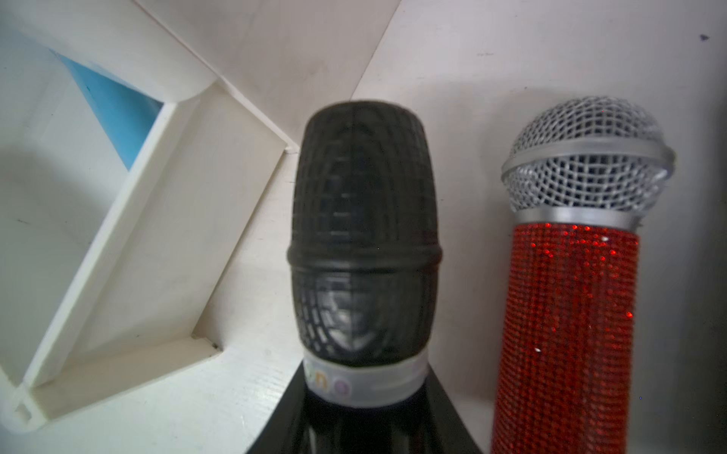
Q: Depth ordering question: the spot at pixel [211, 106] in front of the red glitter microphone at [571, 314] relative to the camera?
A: No.
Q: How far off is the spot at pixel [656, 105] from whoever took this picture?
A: 12.1 centimetres.
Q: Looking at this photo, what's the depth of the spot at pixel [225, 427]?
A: 15.3 centimetres.
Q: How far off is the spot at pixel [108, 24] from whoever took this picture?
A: 7.5 centimetres.
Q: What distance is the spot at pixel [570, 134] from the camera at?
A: 9.1 centimetres.
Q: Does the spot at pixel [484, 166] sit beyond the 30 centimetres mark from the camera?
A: No.
